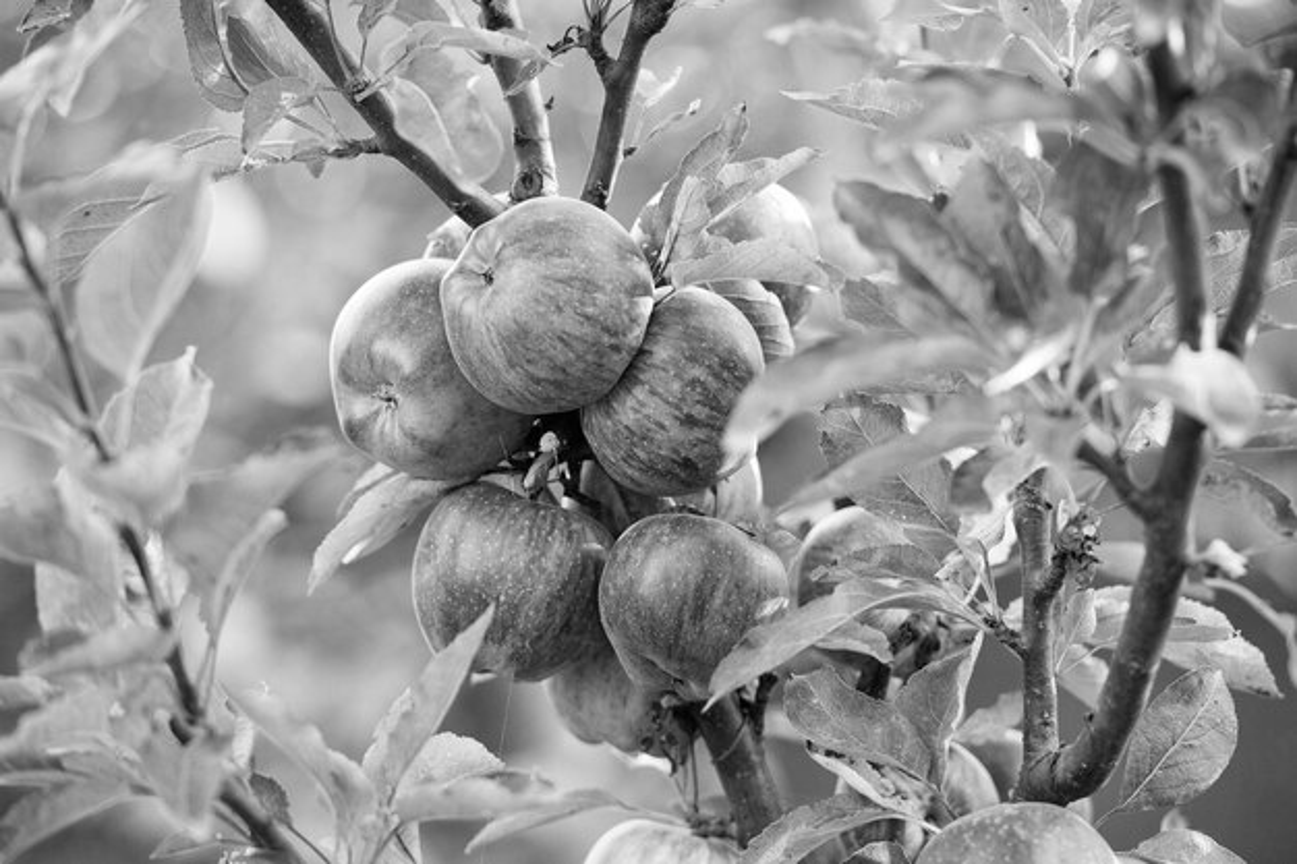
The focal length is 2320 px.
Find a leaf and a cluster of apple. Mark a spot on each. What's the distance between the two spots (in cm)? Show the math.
Leaf: pixel (840, 378), depth ≈ 64.0 cm
Cluster of apple: pixel (591, 423), depth ≈ 92.6 cm
Difference across the image ≈ 7.7 cm
Depth difference = 92.6 - 64.0 = 28.6 cm
Distance = sqrt(difference across the image^2 + depth difference^2) = sqrt(7.7^2 + 28.6^2) = 29.6 cm
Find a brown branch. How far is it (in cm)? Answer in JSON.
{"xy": [1163, 504], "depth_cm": 66.8}
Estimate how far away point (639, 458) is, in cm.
90.4
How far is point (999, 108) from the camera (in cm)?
61.4
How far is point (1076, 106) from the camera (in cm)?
61.5
